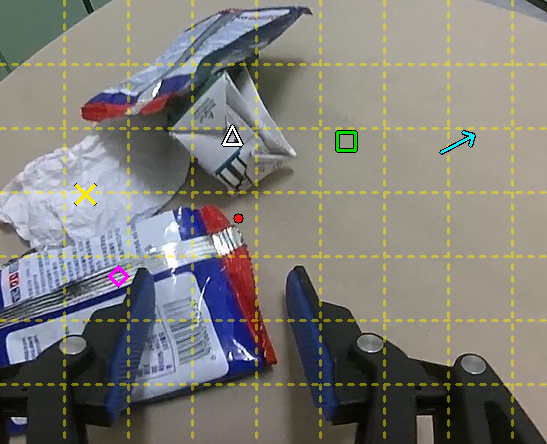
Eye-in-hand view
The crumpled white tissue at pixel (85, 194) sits 15.1 centimeters from the camera.
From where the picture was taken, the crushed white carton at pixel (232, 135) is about 14.9 centimeters away.
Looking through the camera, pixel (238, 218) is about 16.1 centimeters away.
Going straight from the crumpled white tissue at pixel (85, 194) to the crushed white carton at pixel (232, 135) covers 7.4 centimeters.
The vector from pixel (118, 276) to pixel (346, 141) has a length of 12.7 centimeters.
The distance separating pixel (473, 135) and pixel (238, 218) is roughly 13.3 centimeters.
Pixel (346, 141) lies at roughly 18.1 centimeters from the camera.
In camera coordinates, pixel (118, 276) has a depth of 12.9 centimeters.
